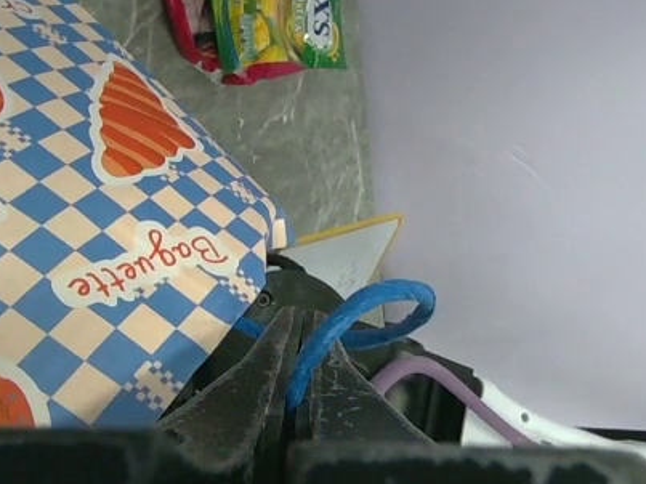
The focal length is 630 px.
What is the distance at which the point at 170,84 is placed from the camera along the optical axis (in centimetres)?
57.3

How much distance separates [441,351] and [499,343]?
0.093 meters

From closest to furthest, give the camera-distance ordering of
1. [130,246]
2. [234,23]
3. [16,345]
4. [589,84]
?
1. [16,345]
2. [130,246]
3. [234,23]
4. [589,84]

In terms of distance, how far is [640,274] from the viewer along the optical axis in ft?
2.549

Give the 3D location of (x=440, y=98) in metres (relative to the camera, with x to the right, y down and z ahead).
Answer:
(0.163, -0.199, 0.871)

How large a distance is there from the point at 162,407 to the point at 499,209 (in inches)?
29.35

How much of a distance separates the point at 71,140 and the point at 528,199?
0.726 m

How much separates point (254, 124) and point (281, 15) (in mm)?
134

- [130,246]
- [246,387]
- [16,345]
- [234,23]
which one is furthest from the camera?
[234,23]

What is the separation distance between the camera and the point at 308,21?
605 mm

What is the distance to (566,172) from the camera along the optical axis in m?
0.799

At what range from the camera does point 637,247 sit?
0.772 meters

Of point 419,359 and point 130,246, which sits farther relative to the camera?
point 419,359

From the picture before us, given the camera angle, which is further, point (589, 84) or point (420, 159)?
point (420, 159)

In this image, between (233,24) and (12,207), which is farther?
(233,24)

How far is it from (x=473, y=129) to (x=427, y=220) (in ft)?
0.490

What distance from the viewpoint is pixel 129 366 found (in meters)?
0.174

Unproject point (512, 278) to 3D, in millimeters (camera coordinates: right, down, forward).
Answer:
(263, 50, 868)

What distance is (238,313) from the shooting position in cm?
20.7

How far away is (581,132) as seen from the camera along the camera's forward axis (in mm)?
780

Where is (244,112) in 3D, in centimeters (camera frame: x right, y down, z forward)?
(-8.2, -13.5, 66.1)

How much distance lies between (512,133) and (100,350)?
0.745 m

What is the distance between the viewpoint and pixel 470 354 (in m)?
0.928
